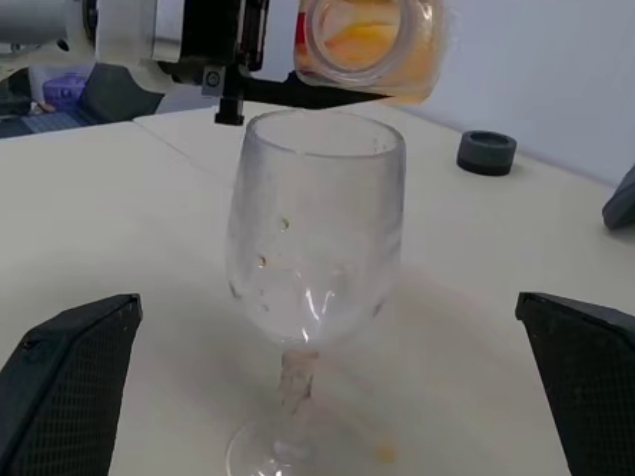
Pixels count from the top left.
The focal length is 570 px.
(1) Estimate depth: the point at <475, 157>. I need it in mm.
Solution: 644
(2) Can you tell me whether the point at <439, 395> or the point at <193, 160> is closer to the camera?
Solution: point at <439, 395>
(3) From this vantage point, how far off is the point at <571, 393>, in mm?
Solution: 89
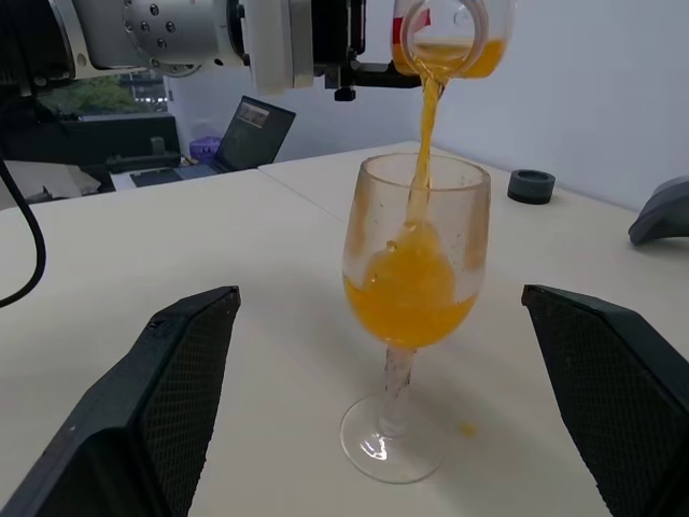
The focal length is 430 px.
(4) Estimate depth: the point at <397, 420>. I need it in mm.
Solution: 261
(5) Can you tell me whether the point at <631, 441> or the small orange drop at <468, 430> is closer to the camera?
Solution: point at <631, 441>
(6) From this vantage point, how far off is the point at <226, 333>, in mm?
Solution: 94
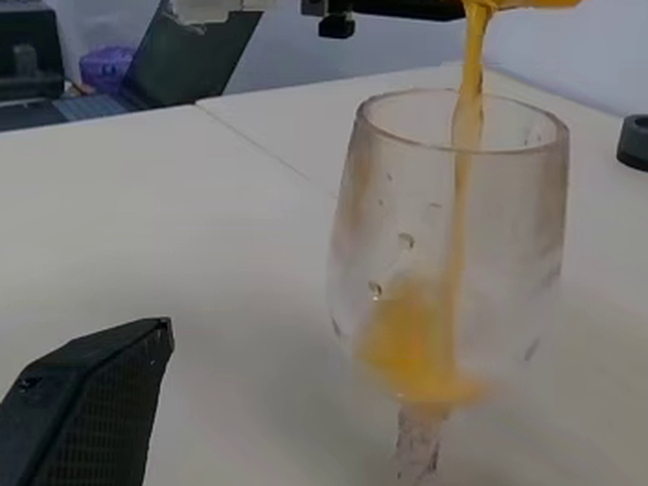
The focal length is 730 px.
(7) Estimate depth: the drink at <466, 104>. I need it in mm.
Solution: 212
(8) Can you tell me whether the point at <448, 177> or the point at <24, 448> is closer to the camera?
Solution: point at <24, 448>
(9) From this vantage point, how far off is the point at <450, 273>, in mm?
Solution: 196
